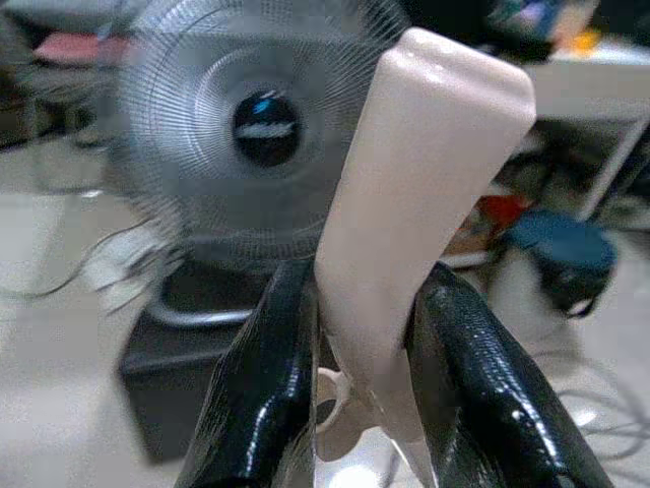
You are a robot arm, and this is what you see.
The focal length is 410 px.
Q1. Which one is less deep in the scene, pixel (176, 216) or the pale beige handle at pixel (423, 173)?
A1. The pale beige handle at pixel (423, 173).

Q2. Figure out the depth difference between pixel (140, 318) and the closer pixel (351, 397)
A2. Approx. 61 centimetres.

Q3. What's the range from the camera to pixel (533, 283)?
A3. Approx. 104 centimetres.

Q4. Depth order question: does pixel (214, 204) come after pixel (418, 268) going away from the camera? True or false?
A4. True.

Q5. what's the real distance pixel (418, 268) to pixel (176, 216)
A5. Approx. 59 centimetres.

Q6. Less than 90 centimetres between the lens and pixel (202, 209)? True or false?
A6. True.

